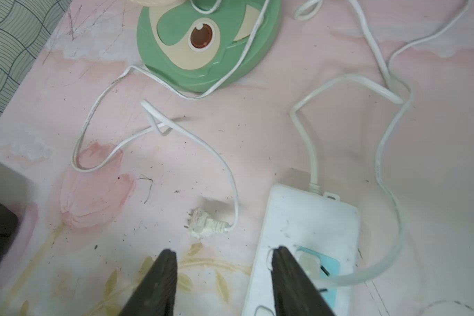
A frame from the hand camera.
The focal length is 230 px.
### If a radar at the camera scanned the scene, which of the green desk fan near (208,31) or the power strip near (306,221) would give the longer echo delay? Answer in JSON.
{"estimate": "the green desk fan"}

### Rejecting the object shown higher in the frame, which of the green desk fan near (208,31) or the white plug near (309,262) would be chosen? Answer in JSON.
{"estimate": "the white plug"}

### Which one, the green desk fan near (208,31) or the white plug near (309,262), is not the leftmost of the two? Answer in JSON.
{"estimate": "the white plug"}

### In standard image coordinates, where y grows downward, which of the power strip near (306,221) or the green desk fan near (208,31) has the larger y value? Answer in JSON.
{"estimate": "the power strip"}

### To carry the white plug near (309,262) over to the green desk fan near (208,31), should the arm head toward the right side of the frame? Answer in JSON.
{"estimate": "no"}

